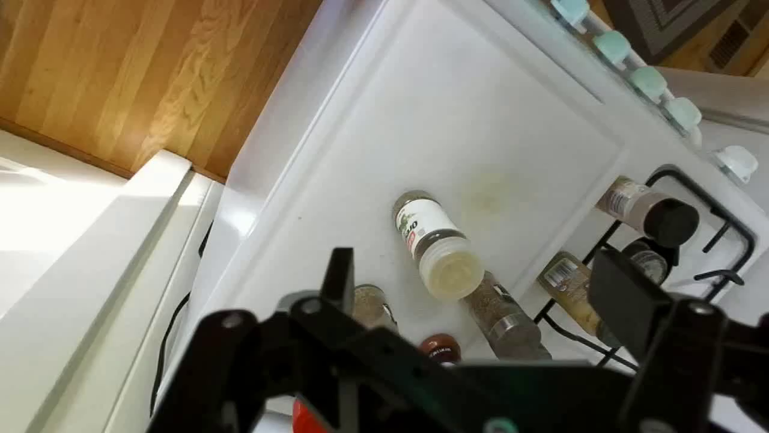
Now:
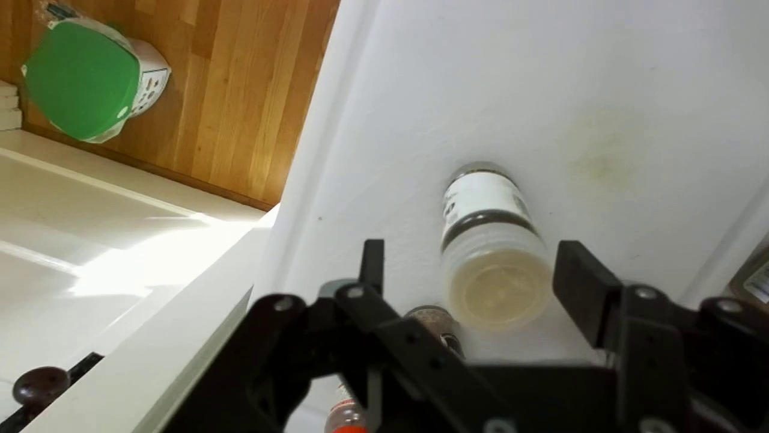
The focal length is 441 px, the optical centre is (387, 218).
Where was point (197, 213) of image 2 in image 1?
[29, 168]
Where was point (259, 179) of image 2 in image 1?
[109, 137]
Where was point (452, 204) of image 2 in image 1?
[414, 222]
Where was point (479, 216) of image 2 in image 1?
[442, 233]
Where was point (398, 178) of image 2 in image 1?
[362, 195]
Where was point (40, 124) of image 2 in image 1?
out of view
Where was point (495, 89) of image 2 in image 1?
[436, 145]
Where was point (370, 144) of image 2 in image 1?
[348, 168]
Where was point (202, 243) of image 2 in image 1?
[42, 204]
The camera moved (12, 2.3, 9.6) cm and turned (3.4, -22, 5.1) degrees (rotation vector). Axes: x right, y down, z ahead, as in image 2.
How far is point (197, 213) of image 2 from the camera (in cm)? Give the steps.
In image 1: (29, 168)
Lens distortion: small
Without the rotation = (29, 168) rotated by (-3.4, 22, -5.1) degrees = (251, 221)
Disparity in x = 251 − 197 = 54 px
Pixels from centre = 251 − 387 = -136 px
Depth = (focal length × move right − pixels from centre × move ahead) / disparity = (441 × 12 − (-136) × 9.6) / 54 = (5292 − (-1305.6)) / 54 = 6597.6 / 54 = 122.2 cm
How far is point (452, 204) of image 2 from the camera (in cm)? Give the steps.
In image 1: (414, 222)
Lens distortion: small
Without the rotation = (414, 222) rotated by (-3.4, 22, -5.1) degrees = (599, 239)
Disparity in x = 599 − 452 = 147 px
Pixels from centre = 599 − 387 = 212 px
Depth = (focal length × move right − pixels from centre × move ahead) / disparity = (441 × 12 − 212 × 9.6) / 147 = (5292 − 2035.2) / 147 = 3256.8 / 147 = 22.2 cm
